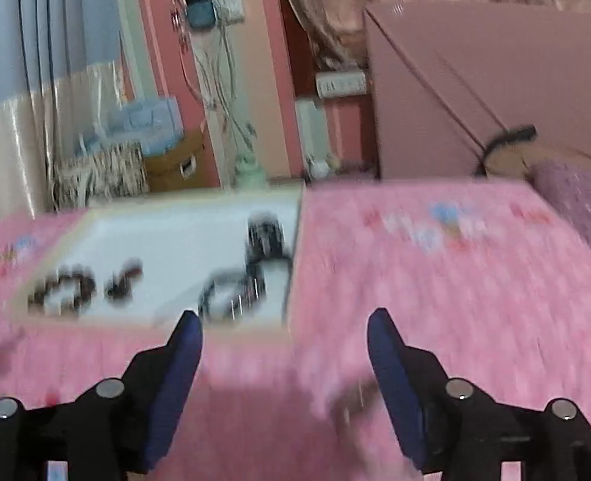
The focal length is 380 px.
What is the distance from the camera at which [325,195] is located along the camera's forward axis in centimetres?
50.8

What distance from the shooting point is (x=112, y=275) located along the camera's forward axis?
41.5 cm

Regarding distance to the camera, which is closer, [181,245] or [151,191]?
[181,245]

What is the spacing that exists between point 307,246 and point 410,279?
0.414ft

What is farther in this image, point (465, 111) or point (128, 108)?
point (128, 108)

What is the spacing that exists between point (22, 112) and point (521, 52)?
1.266 metres

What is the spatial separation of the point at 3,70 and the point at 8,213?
31.6 cm

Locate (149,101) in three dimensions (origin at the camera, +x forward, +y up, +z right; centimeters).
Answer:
(108.9, 44.4, -47.0)

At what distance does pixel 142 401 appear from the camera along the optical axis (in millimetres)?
74

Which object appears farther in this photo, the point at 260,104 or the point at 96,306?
the point at 260,104

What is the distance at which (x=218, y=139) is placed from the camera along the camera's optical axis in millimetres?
1167

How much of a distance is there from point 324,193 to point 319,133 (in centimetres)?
66.4

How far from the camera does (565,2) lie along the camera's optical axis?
30.73 inches

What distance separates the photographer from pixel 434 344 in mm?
273

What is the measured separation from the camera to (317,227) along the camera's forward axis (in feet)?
1.453

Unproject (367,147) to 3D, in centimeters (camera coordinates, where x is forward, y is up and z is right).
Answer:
(112.7, 28.6, 22.3)

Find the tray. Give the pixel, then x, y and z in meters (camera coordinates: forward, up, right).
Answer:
[97, 221], at (0.518, 0.025, -0.302)

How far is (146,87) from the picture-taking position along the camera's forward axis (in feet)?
3.574
